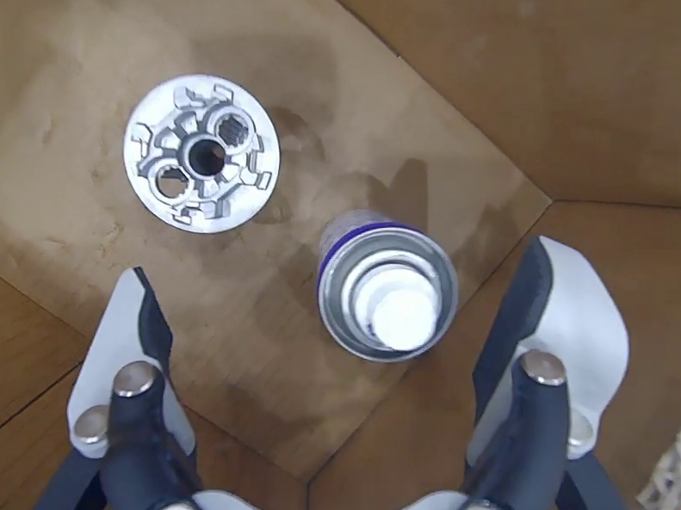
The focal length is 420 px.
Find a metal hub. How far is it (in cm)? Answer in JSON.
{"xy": [183, 135], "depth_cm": 15.6}
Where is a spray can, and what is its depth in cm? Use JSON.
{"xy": [386, 283], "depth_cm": 11.8}
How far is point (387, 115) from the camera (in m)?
0.210
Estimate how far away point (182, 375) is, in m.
0.220
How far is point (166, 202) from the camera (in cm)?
16.0
